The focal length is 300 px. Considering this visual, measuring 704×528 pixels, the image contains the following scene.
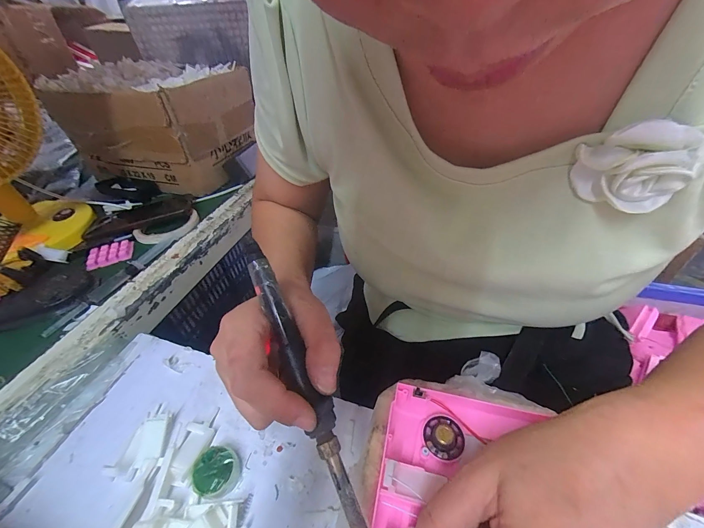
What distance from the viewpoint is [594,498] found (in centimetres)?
12.8

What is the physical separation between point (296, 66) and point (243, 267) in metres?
0.94

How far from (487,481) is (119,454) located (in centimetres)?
28.7

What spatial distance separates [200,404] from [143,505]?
7.6cm

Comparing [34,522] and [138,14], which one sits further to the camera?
[138,14]

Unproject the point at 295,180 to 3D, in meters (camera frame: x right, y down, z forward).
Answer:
(-0.062, -0.091, 0.326)

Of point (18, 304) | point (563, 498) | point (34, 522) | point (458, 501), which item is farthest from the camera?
point (18, 304)

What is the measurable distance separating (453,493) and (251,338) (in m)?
0.14

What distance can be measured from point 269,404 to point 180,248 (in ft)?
1.22

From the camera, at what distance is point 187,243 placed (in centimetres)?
45.1

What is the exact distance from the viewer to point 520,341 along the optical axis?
329 mm

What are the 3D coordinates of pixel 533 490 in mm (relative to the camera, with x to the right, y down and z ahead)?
(79, 99, 131)

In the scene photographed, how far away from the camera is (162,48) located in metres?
0.86

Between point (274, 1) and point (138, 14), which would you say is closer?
point (274, 1)

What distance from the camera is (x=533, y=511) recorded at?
4.93 inches

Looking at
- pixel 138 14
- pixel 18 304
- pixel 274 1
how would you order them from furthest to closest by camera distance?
pixel 138 14 → pixel 18 304 → pixel 274 1

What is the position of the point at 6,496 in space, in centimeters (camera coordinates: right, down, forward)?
(-26.4, 17.7, 22.9)

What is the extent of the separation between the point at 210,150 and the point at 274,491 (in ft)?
1.82

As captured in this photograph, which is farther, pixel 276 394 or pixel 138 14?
pixel 138 14

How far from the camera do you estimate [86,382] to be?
296 millimetres

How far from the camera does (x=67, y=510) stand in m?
0.23

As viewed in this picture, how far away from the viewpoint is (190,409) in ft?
0.91

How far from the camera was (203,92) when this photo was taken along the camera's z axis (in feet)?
1.75
